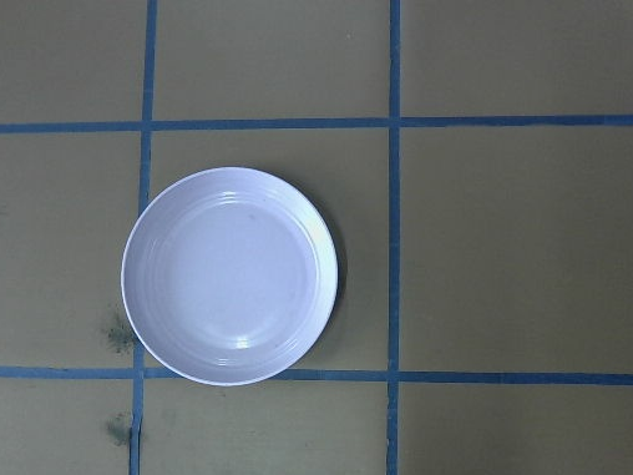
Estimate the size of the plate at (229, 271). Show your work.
True span ≈ 19.3 cm
Edge pixels: (229, 167), (229, 384)
Span in the image = 384 - 167 = 217 px
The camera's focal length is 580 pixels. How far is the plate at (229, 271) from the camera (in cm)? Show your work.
Distance from the camera = focal length × true span / span in the image = 580 × 19.3 / 217 = 51.6 cm
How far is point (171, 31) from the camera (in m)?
0.551
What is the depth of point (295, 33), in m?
0.544
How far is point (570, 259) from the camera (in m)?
0.516
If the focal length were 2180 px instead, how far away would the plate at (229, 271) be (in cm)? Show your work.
Distance from the camera = focal length × true span / span in the image = 2180 × 19.3 / 217 = 193.9 cm
